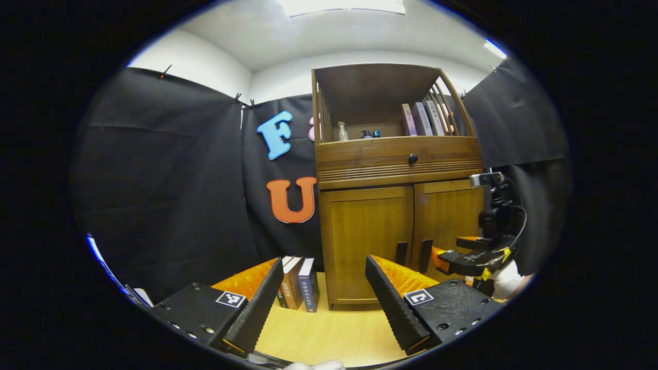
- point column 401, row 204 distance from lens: 42.5 cm
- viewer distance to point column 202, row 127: 63.2 cm
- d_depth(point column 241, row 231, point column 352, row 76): 30.1 cm
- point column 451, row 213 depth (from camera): 38.6 cm
